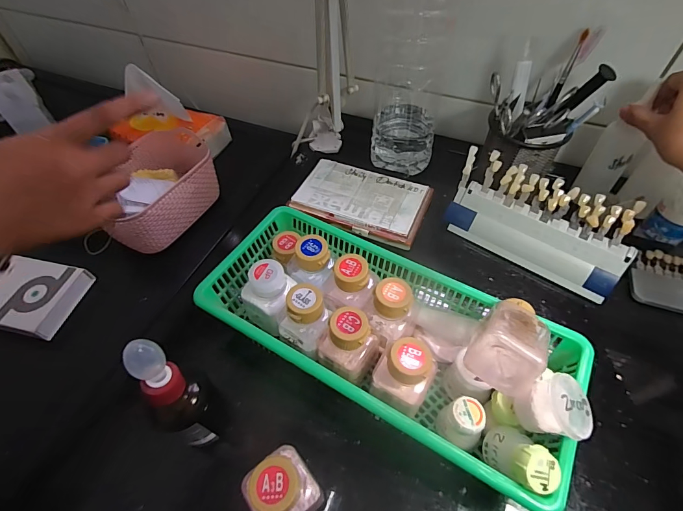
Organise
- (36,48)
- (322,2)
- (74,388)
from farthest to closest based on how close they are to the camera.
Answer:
1. (36,48)
2. (74,388)
3. (322,2)

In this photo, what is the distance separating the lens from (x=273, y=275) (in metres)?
0.298

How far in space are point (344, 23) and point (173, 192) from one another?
0.285 metres

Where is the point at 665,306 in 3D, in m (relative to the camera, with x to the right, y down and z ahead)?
(0.309, 0.049, 0.343)

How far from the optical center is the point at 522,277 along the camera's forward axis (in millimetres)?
377

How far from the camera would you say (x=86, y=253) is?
0.499m

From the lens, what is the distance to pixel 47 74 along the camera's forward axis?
70.9 cm

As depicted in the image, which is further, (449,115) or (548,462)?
(449,115)

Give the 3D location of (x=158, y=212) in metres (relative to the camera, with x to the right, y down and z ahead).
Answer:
(-0.230, -0.054, 0.451)

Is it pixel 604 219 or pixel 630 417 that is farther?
pixel 604 219

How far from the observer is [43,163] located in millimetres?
246

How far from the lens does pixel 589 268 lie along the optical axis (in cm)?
35.4

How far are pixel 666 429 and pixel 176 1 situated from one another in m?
0.957

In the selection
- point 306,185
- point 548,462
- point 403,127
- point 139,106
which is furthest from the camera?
point 403,127

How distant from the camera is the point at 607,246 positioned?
346 mm

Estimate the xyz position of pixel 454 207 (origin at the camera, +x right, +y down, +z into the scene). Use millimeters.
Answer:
(128, -55, 408)

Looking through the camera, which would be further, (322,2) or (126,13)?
(126,13)

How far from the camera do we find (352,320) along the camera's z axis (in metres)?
0.269

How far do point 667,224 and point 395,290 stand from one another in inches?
13.09

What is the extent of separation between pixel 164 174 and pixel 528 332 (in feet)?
1.667

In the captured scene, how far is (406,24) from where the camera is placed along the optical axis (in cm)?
38.4

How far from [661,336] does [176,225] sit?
1.813 ft

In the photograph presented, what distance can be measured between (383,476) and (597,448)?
16.7cm
